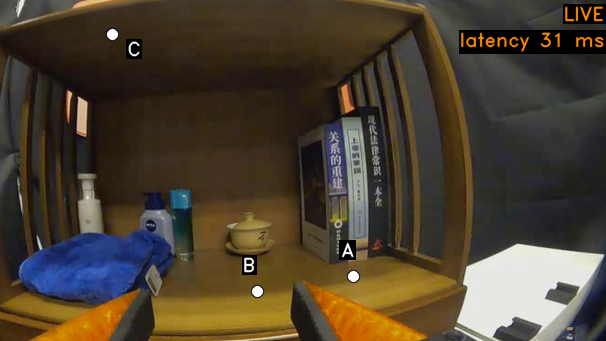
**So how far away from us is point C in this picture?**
About 29.5 centimeters

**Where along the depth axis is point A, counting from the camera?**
About 40.9 centimeters

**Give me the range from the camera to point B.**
About 36.3 centimeters

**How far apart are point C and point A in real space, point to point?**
About 50.4 centimeters

